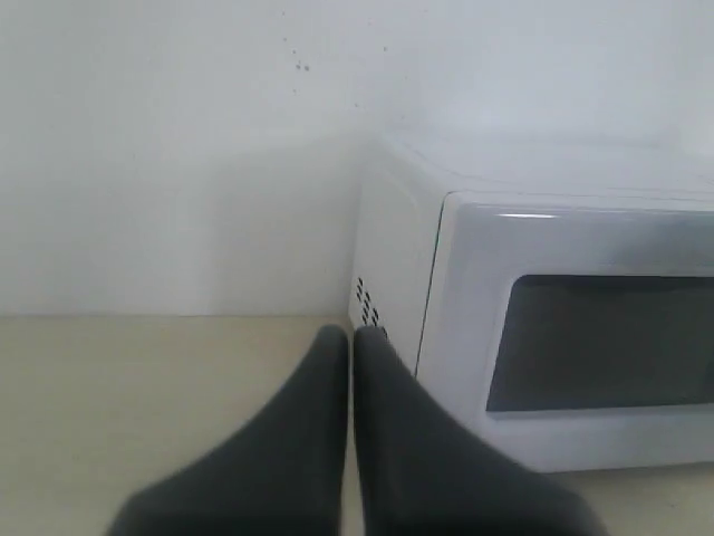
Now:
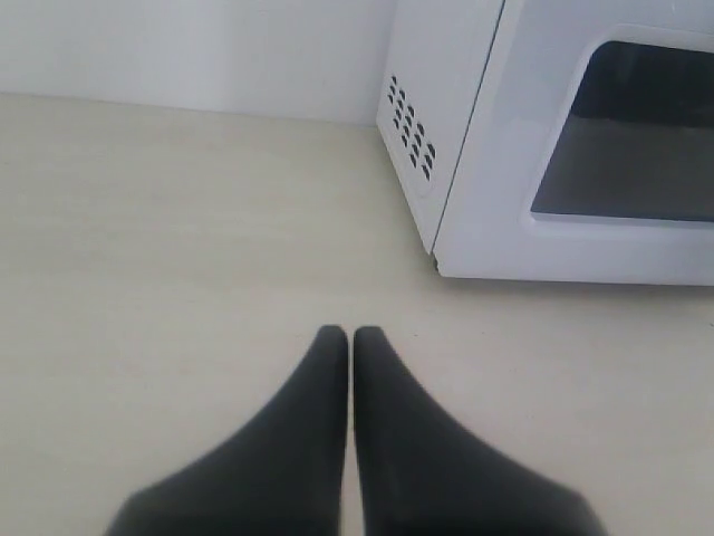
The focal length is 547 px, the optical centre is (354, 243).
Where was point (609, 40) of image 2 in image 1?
[525, 274]
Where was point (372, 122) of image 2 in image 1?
[344, 312]
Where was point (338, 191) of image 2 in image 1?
hidden
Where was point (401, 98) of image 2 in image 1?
[367, 300]
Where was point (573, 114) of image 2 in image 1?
[507, 327]
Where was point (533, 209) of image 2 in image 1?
[488, 408]
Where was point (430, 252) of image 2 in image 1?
hidden
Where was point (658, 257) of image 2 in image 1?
[609, 442]
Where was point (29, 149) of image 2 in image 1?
[27, 367]
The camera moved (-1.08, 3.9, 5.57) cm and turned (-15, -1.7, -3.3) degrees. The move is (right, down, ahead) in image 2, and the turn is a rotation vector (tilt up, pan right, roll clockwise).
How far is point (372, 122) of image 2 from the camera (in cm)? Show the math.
In image 1: (344, 312)
Lens distortion: small
Corrected for the turn = (344, 312) rotated by (15, 1.7, 3.3) degrees = (361, 168)
Disparity in y = 168 - 122 = 46 px
Pixels from centre = 168 - 243 = -75 px
Depth = (focal length * move down - pixels from centre * move ahead) / disparity = (547 * 3.9 - (-75) * 5.57) / 46 = (2133.3 - (-417.75)) / 46 = 2551.05 / 46 = 55.5 cm
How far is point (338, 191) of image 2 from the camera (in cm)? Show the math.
In image 1: hidden, so can't triangulate
Estimated depth ~ 46.0 cm
